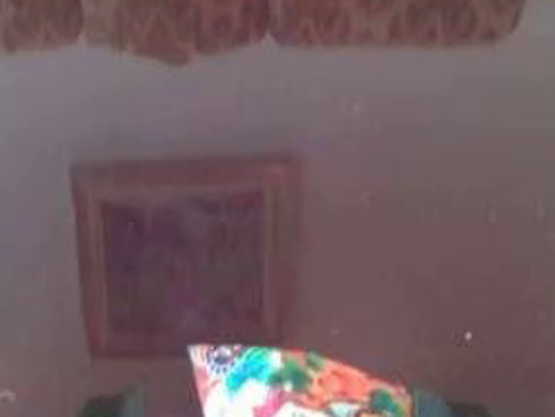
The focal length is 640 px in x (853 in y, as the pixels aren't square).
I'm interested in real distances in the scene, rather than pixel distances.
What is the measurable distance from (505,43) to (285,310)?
1.333 feet

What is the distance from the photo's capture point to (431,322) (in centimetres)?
34.3

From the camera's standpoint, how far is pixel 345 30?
2.147 ft

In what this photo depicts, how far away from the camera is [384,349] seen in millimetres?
327

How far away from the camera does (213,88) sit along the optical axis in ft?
1.788

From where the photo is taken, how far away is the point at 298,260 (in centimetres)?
37.8

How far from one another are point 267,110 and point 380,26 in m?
0.206

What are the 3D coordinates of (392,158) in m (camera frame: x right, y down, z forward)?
(0.083, -0.027, 0.467)

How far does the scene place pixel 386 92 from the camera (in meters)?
0.547

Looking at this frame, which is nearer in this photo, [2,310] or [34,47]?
[2,310]

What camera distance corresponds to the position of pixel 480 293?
362mm

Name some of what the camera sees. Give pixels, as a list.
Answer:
- colourful wrapper [296, 414]

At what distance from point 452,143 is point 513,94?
10.3 cm

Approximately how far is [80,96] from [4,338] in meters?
0.238

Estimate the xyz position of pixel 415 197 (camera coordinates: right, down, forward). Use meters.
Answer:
(0.092, -0.006, 0.433)

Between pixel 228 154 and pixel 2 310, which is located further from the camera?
pixel 228 154

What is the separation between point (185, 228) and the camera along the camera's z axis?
39.5cm

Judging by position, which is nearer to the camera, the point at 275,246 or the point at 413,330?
the point at 413,330
